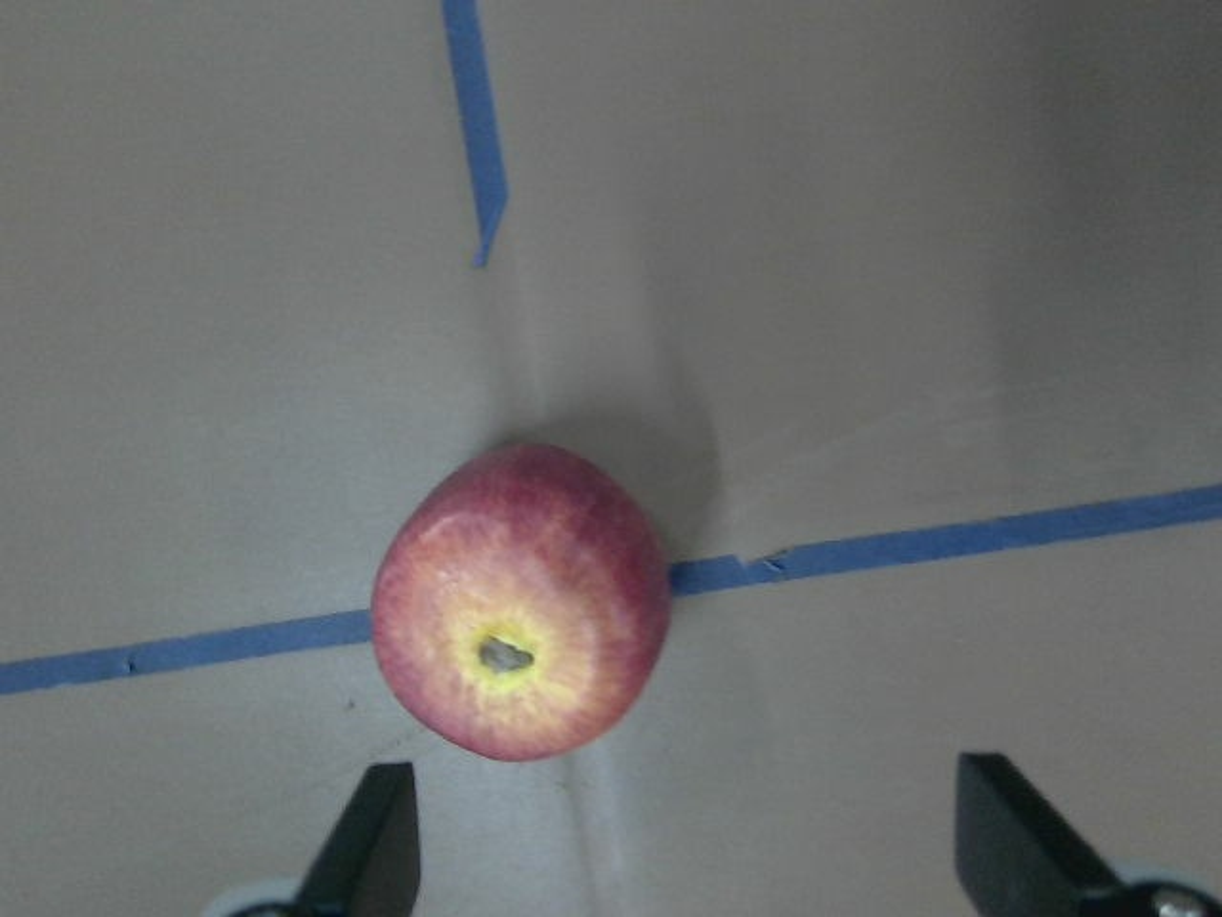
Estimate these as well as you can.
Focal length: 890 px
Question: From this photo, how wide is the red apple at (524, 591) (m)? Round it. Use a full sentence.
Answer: The span of the red apple at (524, 591) from edge to edge is 0.07 meters.

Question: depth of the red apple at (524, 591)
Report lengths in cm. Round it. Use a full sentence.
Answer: The estimated depth of the red apple at (524, 591) from the camera is 20 centimeters.

